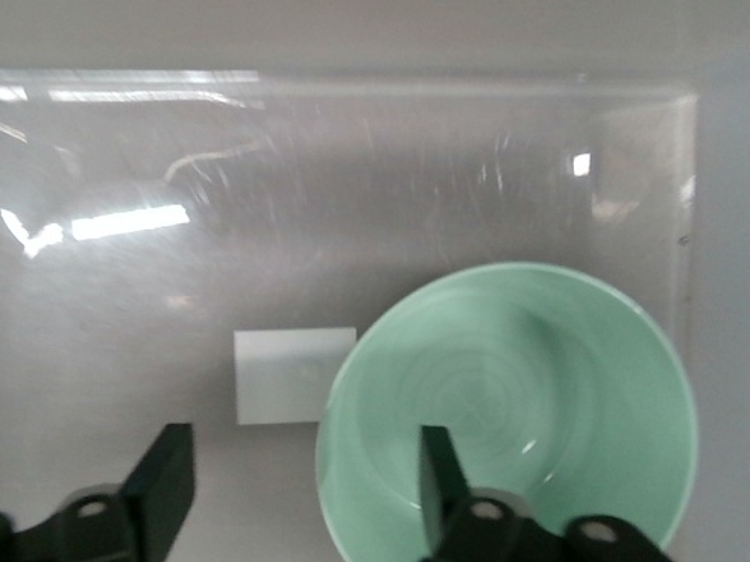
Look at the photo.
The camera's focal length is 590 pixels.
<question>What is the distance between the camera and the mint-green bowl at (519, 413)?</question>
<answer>About 0.227m</answer>
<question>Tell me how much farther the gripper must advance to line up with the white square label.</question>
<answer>About 0.056m</answer>
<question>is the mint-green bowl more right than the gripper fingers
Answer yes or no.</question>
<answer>Yes</answer>
